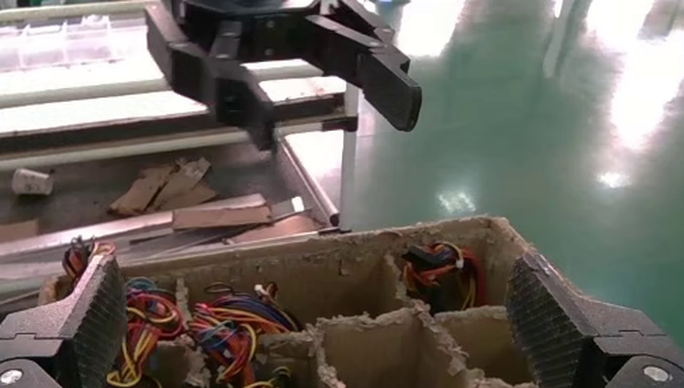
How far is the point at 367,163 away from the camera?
2.584 m

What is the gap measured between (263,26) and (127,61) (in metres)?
1.123

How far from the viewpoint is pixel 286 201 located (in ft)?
5.260

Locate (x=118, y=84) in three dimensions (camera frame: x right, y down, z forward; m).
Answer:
(-0.399, -0.195, 1.047)

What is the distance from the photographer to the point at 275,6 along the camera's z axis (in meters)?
0.350

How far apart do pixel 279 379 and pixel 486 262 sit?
0.222 m

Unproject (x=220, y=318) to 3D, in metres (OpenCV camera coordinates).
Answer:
(-0.090, 0.091, 0.429)

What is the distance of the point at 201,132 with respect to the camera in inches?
44.33

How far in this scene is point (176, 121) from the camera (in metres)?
1.114

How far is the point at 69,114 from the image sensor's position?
1.096 meters

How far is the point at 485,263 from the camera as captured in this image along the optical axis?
555 mm

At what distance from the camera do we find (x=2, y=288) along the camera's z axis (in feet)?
3.874

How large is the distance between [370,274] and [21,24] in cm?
131.4

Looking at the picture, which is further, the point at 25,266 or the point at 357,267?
the point at 25,266

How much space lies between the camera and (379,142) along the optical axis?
2746 mm

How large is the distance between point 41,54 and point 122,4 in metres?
0.279

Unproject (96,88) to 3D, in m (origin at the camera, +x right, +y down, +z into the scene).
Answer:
(-0.436, -0.186, 1.035)

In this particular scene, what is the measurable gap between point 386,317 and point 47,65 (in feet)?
3.865

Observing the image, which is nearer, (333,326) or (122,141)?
(333,326)

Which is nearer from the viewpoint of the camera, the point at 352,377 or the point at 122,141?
the point at 352,377

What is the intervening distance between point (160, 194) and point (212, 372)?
125.9cm
